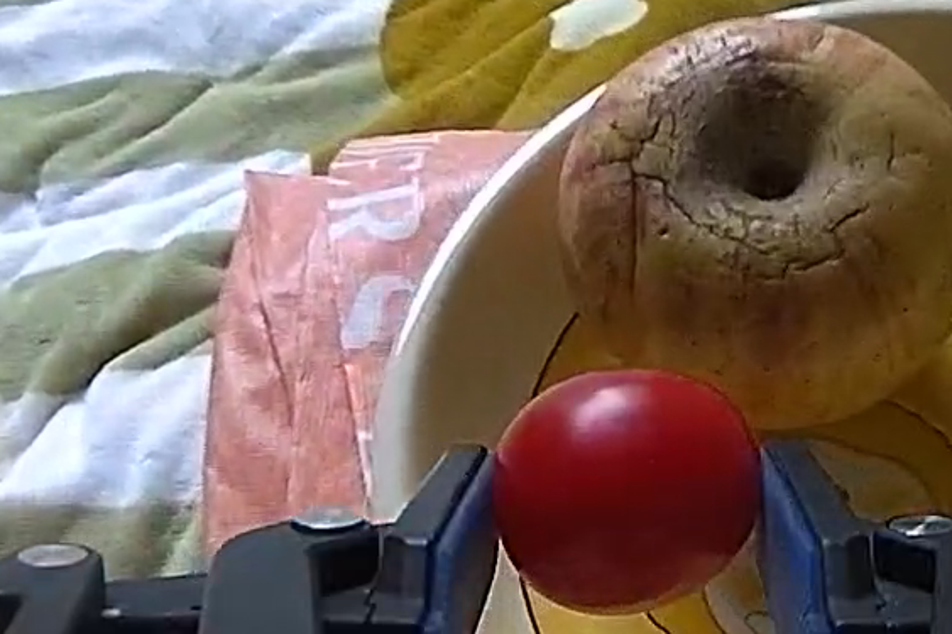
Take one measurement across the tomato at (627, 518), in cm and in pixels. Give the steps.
Real size ≈ 2.8 cm
Endpoints: (627, 371), (627, 612)
Size in pixels = 612 - 371 = 241 px
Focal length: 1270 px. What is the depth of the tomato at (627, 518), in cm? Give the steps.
Depth = focal length · real size / size in pixels = 1270 · 2.8 / 241 = 14.8 cm
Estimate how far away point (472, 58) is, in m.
0.604
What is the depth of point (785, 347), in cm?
19.4
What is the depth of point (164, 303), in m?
0.514
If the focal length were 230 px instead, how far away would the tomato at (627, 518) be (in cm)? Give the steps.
Depth = focal length · real size / size in pixels = 230 · 2.8 / 241 = 2.7 cm
